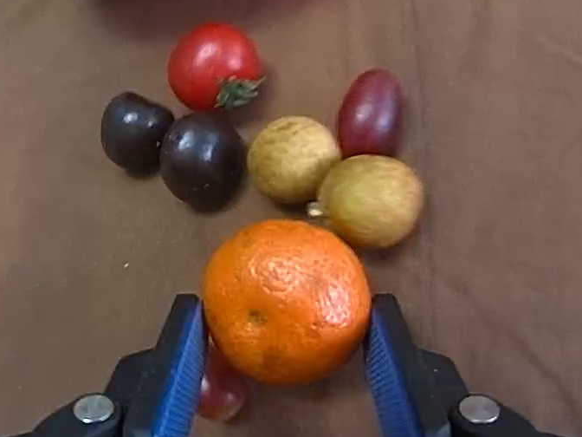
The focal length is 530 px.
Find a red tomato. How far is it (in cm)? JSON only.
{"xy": [215, 64], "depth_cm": 16.4}
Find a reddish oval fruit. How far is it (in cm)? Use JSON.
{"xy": [371, 114], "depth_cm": 14.3}
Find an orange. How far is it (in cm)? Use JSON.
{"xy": [287, 303], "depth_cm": 10.3}
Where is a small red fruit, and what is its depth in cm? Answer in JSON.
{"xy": [222, 394], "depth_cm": 13.2}
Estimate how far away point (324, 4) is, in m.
0.188
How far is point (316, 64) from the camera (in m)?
0.178
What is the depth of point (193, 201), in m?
0.161
